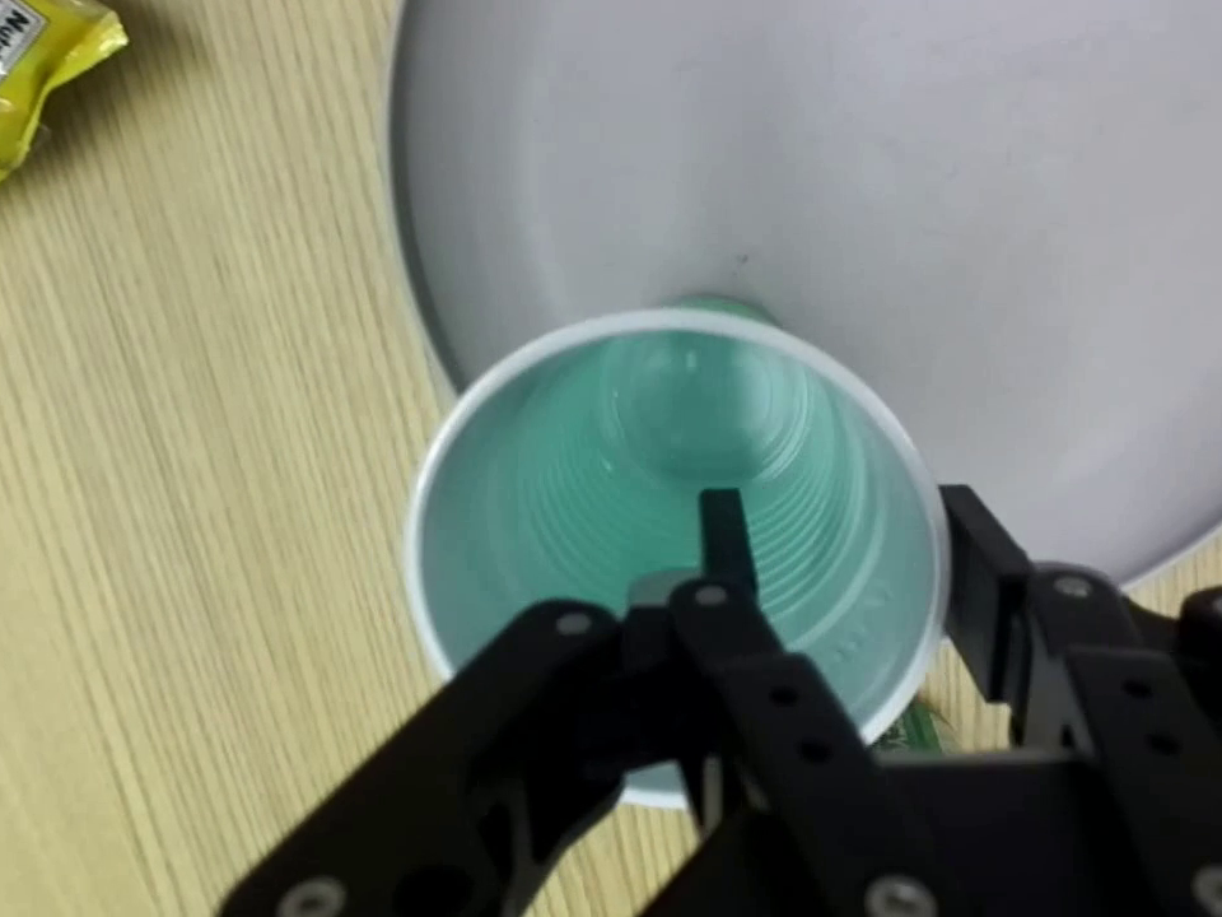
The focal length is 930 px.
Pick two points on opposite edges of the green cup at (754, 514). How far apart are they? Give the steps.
True size ≈ 8.7 cm
Edges: (424, 465), (947, 543)
Size in the image = √((947 - 424)² + (543 - 465)²) = 529 px
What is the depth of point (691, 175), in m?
0.256
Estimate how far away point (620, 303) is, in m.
0.267
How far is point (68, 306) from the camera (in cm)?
28.0
